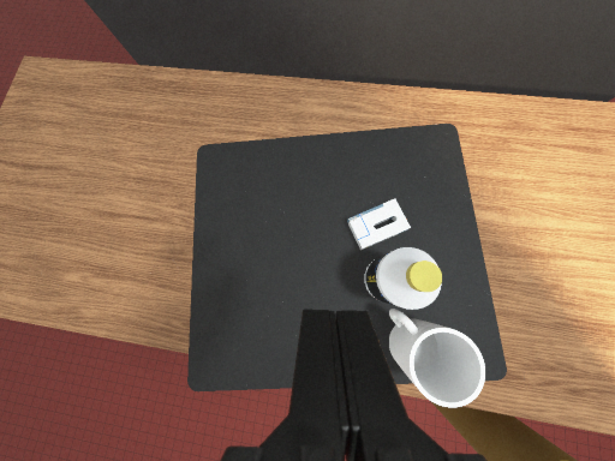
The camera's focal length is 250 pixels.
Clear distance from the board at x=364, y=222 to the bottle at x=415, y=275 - 0.02 metres
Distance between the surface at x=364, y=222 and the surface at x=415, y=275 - 0.16 metres
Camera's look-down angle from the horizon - 77°
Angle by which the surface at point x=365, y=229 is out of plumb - 90°
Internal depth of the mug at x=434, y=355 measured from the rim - 0.10 metres
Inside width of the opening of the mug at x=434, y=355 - 0.07 metres
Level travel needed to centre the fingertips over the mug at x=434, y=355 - 0.15 metres
